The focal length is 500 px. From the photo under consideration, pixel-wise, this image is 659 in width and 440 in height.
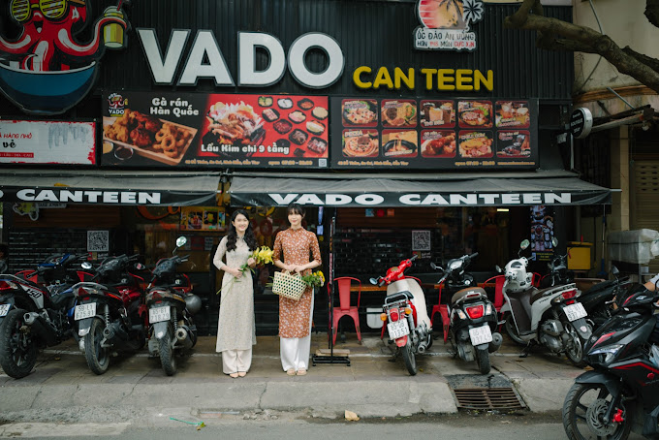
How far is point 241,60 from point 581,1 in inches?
251

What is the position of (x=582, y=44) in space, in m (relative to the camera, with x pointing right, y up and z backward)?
(3.61, 2.50, -7.07)

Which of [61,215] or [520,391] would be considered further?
[61,215]

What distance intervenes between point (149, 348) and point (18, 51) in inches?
222

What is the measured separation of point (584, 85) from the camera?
9133 millimetres

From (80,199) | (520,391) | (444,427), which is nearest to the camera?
(444,427)

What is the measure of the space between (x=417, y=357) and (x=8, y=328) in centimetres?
539

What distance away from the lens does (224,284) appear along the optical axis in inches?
260

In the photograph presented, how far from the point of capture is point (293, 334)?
6547mm

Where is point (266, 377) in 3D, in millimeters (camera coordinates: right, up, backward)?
(-802, -2021, -6379)

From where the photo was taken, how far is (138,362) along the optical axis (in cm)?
703

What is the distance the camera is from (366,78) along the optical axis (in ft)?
29.3

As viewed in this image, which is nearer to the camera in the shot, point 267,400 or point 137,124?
point 267,400

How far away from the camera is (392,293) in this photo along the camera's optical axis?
6.84 m

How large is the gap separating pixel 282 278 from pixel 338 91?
3975mm

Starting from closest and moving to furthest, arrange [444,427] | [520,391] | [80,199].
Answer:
[444,427], [520,391], [80,199]

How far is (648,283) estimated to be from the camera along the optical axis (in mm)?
5434

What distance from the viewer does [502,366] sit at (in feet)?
22.6

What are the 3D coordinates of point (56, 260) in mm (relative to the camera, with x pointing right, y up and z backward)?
(-3933, -580, -7168)

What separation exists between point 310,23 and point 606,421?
24.7 feet

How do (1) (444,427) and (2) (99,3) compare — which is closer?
(1) (444,427)

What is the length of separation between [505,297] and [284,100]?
16.0 feet

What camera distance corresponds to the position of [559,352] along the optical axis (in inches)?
270
